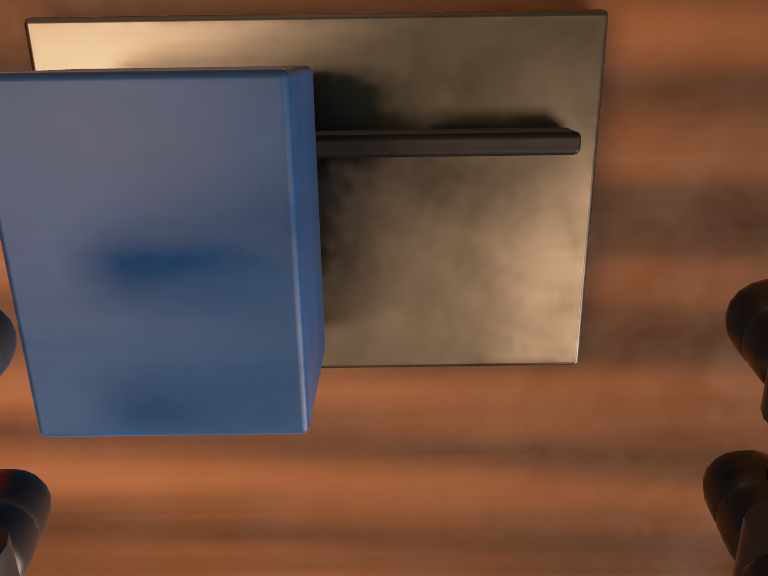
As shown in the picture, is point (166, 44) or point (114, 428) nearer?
point (114, 428)

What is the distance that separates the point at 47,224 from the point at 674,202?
0.198 metres

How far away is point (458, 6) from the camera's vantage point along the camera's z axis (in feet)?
0.714

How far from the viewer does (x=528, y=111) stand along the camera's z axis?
21.7 centimetres

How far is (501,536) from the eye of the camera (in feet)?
0.932

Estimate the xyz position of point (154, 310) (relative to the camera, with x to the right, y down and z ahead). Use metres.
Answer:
(-0.055, 0.005, 0.163)

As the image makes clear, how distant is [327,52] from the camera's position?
211 mm

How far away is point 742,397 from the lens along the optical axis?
0.263 meters

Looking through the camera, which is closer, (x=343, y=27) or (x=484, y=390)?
(x=343, y=27)

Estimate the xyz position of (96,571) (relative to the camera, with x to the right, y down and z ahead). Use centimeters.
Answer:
(-12.3, 12.1, 28.9)

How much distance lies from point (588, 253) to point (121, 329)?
16.0cm

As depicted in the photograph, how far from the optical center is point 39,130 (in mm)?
150

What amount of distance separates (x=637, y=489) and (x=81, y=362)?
218mm

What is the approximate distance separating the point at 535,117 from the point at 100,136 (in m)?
0.132

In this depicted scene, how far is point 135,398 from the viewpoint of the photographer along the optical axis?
0.171 m

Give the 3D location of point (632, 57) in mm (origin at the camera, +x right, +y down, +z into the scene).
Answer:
(82, -76, 223)

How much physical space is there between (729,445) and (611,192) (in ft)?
0.384

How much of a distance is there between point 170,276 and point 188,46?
0.088 m

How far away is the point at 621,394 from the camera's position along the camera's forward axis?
26.3cm

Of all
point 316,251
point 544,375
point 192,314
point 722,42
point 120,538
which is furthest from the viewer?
point 120,538

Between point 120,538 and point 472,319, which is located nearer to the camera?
point 472,319

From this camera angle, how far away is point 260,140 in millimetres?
150

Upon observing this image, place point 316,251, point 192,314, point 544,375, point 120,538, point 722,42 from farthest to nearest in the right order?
1. point 120,538
2. point 544,375
3. point 722,42
4. point 316,251
5. point 192,314
